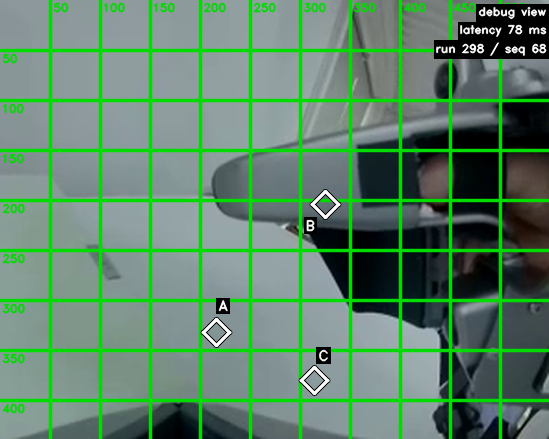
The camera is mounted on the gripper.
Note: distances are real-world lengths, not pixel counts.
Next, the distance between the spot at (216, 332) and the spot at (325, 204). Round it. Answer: 20 cm.
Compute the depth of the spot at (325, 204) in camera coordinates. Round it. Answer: 10 cm.
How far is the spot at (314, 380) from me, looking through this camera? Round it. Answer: 25 cm.
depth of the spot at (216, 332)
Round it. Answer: 25 cm.
